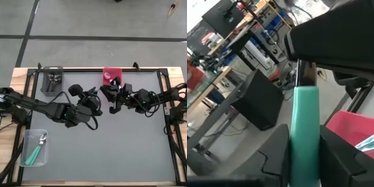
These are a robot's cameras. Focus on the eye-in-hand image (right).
Prompt: Determine whether the teal handle at (304, 127) is positioned farther from the camera than the surface at (255, 30).
Response: no

Prompt: How far are the surface at (248, 93) and the teal handle at (304, 127) from each other (m)? Round it.
Response: 2.5

Prompt: Now find how far the surface at (192, 16) is from the surface at (255, 30). Measure in m. Round it.
Response: 1.8

Prompt: What's the range from the camera to the surface at (192, 16) (m)? Round it.
Response: 4.5

Prompt: Length of the straight line joining the surface at (353, 12) and the surface at (222, 49) (m)? Round it.
Response: 3.6

Prompt: the depth at the surface at (201, 163) (m)? Round it.
Response: 2.9

